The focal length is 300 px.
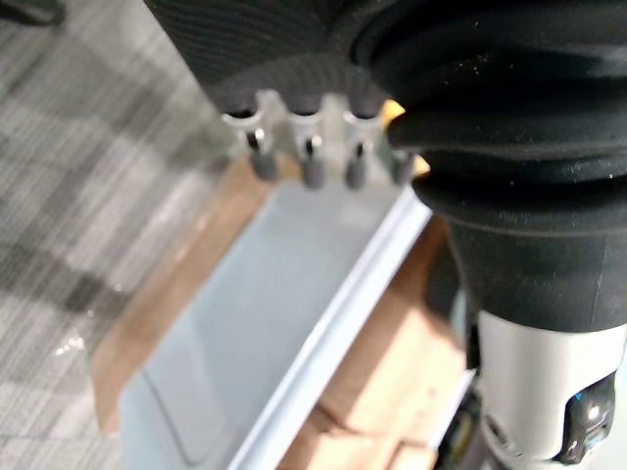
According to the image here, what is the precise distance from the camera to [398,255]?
255 millimetres

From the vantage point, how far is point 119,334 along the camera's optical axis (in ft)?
1.69

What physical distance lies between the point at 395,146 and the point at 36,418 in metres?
0.76

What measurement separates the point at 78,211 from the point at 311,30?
1.855 feet

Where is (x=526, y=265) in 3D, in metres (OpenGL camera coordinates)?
(0.045, -0.005, -0.065)

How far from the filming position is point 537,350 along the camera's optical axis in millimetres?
74

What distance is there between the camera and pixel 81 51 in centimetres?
41.8

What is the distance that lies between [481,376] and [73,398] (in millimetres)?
726

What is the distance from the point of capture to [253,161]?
0.14 m

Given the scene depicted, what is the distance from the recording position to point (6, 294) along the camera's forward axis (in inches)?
17.50

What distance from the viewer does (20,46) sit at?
0.38m

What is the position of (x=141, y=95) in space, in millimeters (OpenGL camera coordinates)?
(-292, 241, -478)

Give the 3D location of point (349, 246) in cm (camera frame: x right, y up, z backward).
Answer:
(2.7, -0.2, -29.3)

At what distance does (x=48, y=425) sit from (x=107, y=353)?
195mm

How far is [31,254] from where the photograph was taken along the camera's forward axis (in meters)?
0.45

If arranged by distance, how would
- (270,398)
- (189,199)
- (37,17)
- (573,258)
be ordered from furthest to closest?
(189,199) → (37,17) → (270,398) → (573,258)

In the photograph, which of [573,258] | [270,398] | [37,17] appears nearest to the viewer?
[573,258]

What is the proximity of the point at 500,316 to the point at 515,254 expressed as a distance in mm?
21

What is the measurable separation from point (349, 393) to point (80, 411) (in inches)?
23.83

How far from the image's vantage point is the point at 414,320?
26.2 cm

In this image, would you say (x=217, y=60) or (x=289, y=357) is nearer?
(x=217, y=60)

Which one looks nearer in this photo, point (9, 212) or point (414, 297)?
point (414, 297)
